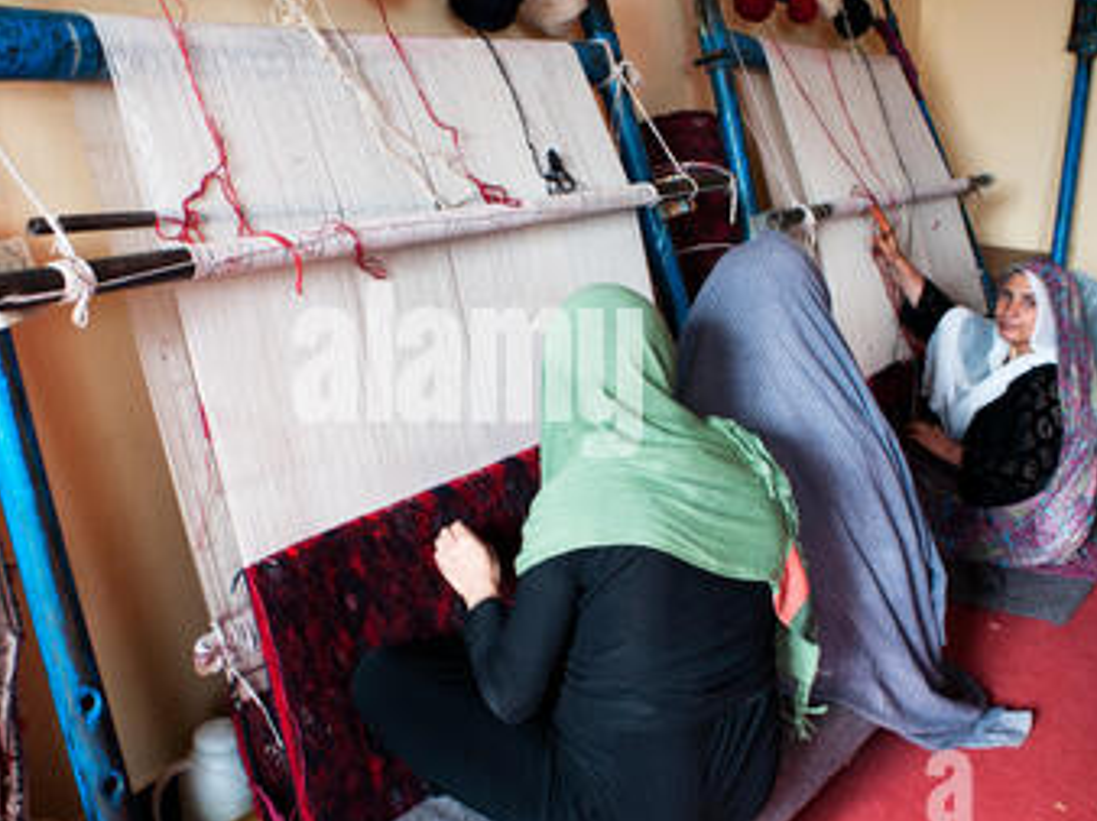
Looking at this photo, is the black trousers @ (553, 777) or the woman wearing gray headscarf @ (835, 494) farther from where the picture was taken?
the woman wearing gray headscarf
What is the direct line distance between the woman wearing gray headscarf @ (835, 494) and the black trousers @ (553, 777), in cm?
82.1 cm
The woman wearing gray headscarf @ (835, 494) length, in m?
1.018 m
